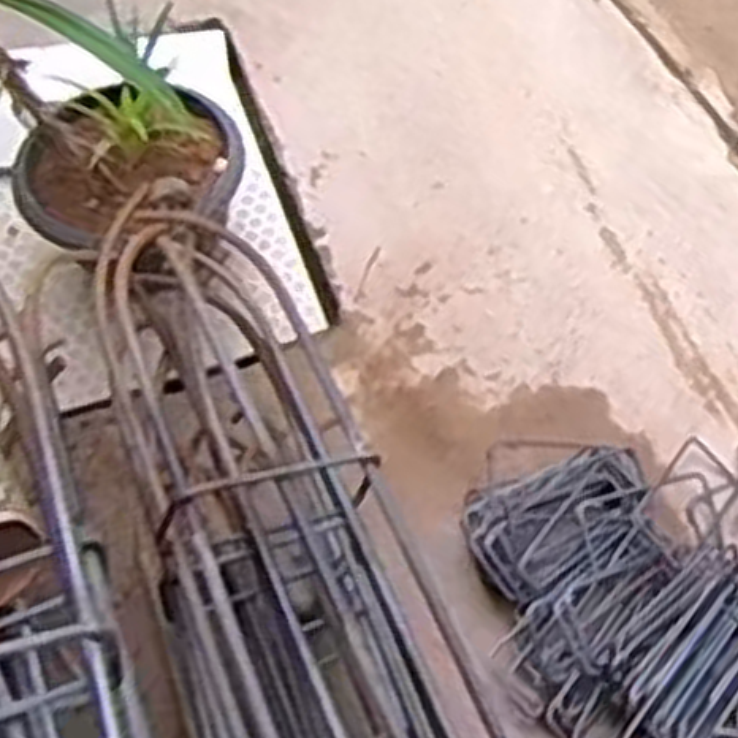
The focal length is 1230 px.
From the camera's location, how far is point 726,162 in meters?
1.44

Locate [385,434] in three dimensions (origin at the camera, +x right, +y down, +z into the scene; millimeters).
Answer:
(20, 64, 1269)

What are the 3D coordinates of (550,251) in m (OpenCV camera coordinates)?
(0.207, -0.134, 1.382)

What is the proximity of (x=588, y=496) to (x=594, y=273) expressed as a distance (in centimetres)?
31.1

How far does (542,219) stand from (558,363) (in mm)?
198

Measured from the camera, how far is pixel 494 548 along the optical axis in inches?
43.77

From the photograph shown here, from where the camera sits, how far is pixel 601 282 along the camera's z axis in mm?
1349

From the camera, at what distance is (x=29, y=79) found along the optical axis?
119.9cm

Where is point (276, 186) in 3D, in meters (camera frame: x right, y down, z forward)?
(-0.105, -0.213, 1.434)

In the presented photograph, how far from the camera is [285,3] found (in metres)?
1.64

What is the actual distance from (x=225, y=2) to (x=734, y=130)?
2.292 feet

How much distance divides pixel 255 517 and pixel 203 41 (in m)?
0.90

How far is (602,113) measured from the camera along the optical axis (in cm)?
149.2

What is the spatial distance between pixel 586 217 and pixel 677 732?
0.60m

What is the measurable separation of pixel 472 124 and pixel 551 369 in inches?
14.54

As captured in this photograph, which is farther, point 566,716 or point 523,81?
point 523,81

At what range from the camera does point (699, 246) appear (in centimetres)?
137.3

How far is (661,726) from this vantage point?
1040mm

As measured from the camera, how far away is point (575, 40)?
5.205 feet
